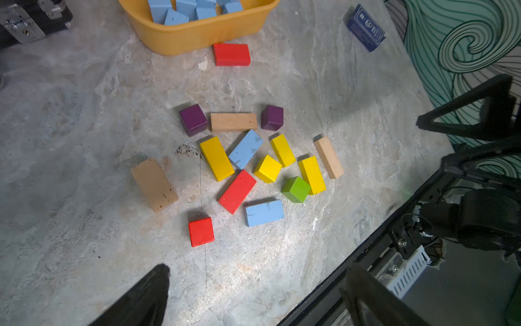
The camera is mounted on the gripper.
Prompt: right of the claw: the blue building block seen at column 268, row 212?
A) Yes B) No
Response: A)

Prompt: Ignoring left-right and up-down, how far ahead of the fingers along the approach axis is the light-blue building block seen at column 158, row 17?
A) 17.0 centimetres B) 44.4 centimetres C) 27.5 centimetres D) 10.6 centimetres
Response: C)

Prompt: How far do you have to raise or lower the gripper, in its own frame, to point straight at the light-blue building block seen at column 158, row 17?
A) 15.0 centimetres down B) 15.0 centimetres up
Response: B)

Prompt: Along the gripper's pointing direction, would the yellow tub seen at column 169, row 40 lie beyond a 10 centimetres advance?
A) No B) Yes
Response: B)

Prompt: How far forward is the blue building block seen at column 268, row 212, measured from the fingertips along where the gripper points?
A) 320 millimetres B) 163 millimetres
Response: B)

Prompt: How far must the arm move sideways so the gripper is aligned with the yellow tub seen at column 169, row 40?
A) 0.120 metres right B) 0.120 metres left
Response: B)

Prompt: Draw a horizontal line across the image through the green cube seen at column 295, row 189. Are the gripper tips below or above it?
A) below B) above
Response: A)

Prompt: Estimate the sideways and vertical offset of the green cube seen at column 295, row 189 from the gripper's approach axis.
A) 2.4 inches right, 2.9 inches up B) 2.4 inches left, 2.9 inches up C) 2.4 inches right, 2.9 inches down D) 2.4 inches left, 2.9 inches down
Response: C)

